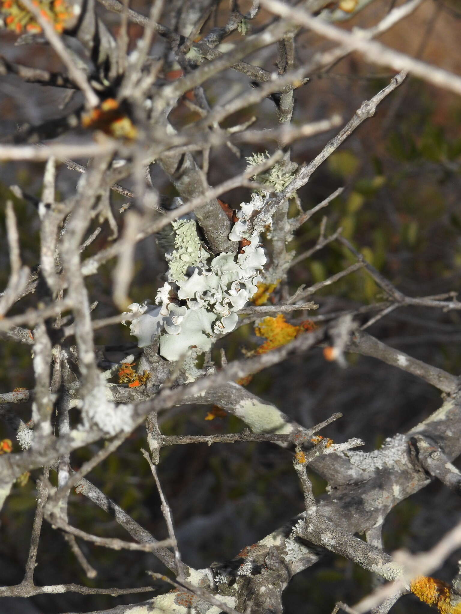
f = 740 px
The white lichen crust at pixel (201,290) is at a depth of 29.5 centimetres.
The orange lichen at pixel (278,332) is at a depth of 34.4 centimetres.
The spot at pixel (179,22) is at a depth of 30.2 centimetres.
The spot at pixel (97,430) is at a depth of 22.9 centimetres.
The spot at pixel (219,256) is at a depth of 29.4 centimetres.
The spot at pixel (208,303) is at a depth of 30.0 centimetres.
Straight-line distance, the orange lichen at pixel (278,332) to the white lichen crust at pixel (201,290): 6.3 centimetres.
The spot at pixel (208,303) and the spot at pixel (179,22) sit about 11.5 centimetres from each other.
